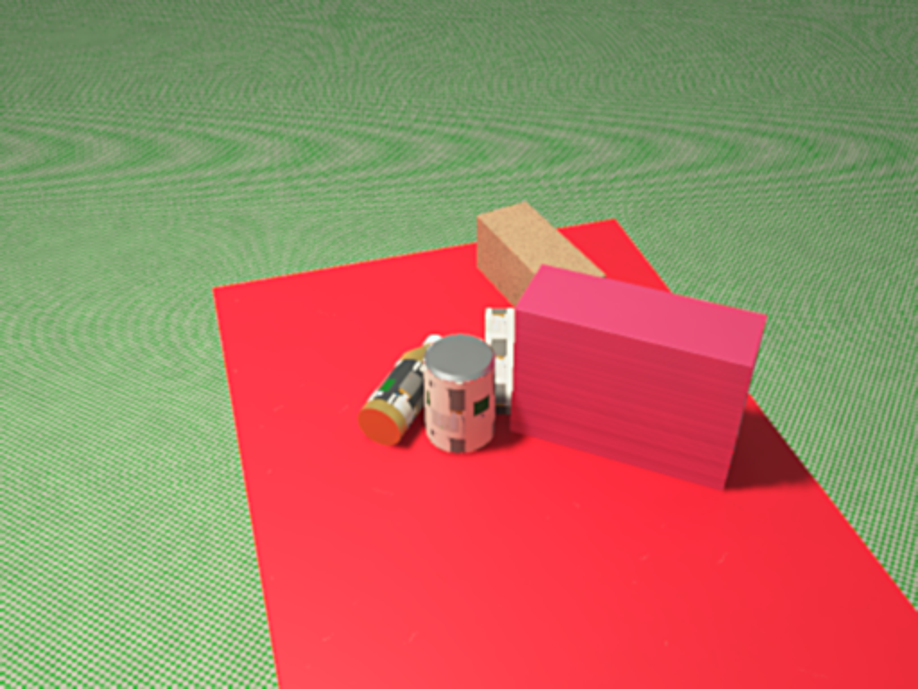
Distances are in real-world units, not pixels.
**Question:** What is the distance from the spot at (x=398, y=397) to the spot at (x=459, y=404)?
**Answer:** 3.1 in

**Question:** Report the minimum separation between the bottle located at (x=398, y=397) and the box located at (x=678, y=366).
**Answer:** 3.7 in

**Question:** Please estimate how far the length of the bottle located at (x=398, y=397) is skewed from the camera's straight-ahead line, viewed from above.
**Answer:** 25 degrees

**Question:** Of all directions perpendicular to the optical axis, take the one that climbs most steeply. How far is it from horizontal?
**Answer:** 50 degrees

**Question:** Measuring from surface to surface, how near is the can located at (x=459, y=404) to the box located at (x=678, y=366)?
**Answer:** 0.7 in

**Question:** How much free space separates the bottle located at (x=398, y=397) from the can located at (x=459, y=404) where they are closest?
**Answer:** 0.3 in

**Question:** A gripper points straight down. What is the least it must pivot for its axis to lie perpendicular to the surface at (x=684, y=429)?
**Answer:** 90 degrees

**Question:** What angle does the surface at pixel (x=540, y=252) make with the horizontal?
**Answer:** 0 degrees

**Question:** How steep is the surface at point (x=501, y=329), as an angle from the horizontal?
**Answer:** 0 degrees

